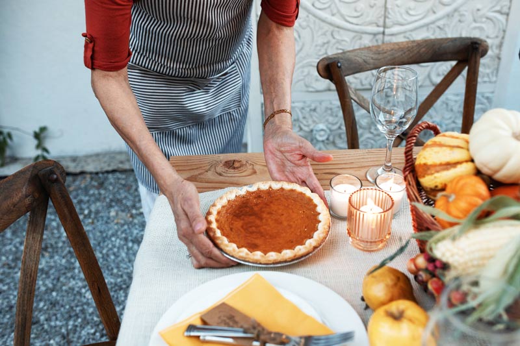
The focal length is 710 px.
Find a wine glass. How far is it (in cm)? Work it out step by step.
Position in the image: (392, 109)
Edge pixels: (373, 182), (399, 66)
Apparent size = √((399 − 373)² + (182 − 66)²) = 119 px
Actual size ≈ 23.9 cm
Depth = focal length × actual size ÷ apparent size = 710 × 23.9 ÷ 119 = 142.6 cm
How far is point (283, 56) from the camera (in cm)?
170.9
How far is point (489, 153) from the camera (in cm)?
103.9
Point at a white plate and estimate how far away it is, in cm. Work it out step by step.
Position in the image: (287, 287)
Edge pixels: (174, 302), (350, 304)
Apparent size = √((350 − 174)² + (304 − 302)²) = 176 px
Actual size ≈ 27.3 cm
Depth = focal length × actual size ÷ apparent size = 710 × 27.3 ÷ 176 = 110.1 cm
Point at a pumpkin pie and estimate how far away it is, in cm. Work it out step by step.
Position in the image: (268, 222)
Edge pixels: (208, 224), (329, 220)
Apparent size = √((329 − 208)² + (224 − 220)²) = 121 px
Actual size ≈ 21.7 cm
Depth = focal length × actual size ÷ apparent size = 710 × 21.7 ÷ 121 = 127.3 cm
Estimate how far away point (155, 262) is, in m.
1.24
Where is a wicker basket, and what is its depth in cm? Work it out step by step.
Position in the image: (415, 185)
Edge pixels: (416, 125), (421, 251)
Apparent size = √((421 − 416)² + (251 − 125)²) = 126 px
Actual size ≈ 19.9 cm
Depth = focal length × actual size ÷ apparent size = 710 × 19.9 ÷ 126 = 112.1 cm
